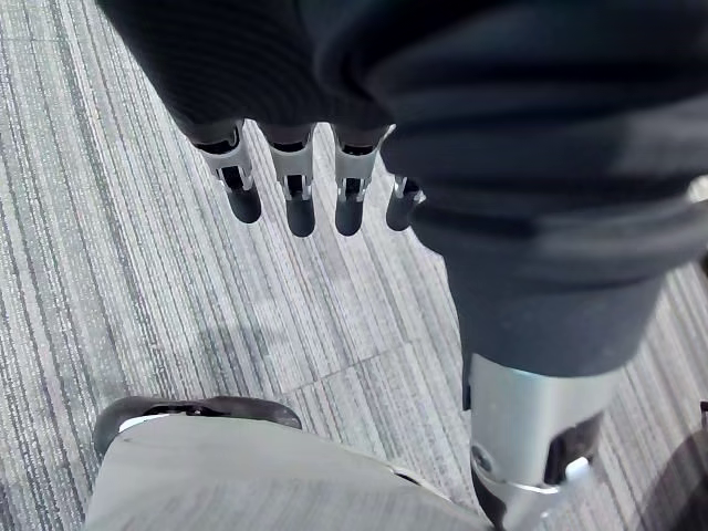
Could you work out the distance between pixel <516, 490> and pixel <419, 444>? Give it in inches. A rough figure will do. 15 in
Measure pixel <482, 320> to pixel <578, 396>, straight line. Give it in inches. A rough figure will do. 1 in
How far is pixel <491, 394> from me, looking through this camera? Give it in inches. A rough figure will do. 3 in
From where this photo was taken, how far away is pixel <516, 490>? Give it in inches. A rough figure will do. 3 in
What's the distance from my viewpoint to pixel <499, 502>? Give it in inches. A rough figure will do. 3 in
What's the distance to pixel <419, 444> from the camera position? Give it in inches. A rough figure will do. 16 in
